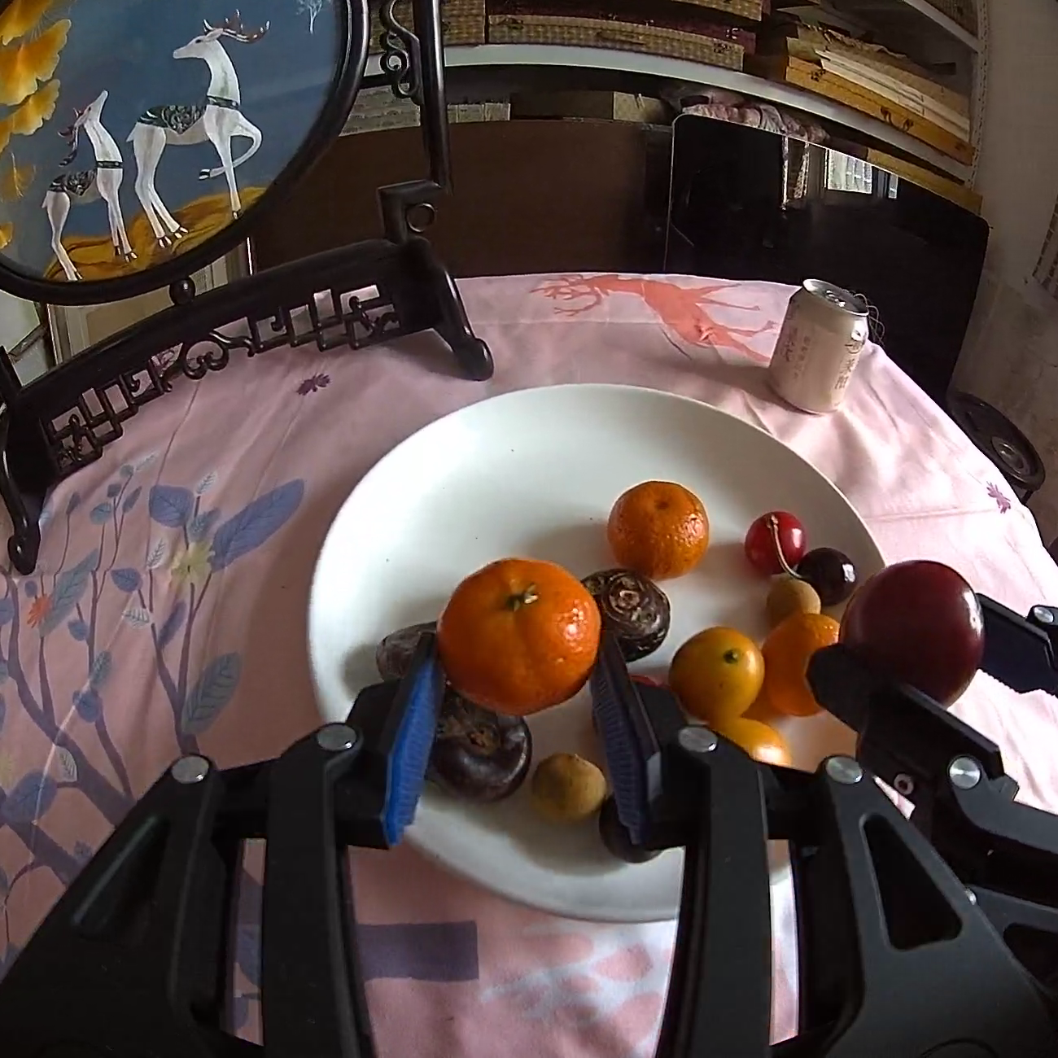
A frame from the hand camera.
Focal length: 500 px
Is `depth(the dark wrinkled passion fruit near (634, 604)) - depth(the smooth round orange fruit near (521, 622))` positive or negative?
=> positive
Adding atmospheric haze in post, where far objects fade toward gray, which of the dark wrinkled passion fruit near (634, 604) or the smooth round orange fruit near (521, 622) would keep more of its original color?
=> the smooth round orange fruit
